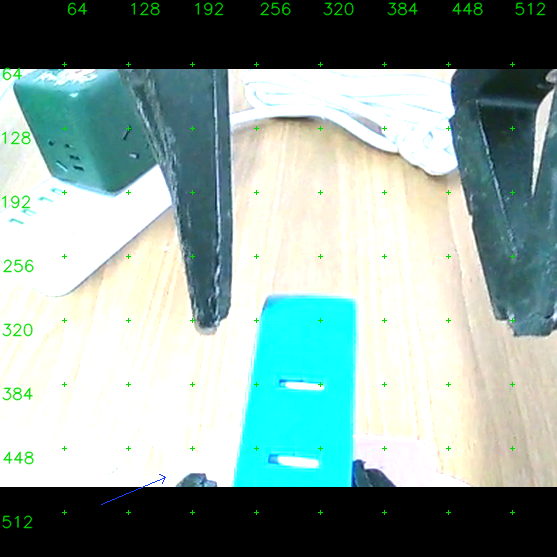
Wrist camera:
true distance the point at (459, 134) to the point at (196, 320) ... 8.8 centimetres
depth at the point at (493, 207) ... 12.1 centimetres
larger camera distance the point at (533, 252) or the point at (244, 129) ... The point at (244, 129)
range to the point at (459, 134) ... 14.1 centimetres
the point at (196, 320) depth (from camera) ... 9.2 centimetres
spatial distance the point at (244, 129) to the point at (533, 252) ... 34.1 centimetres
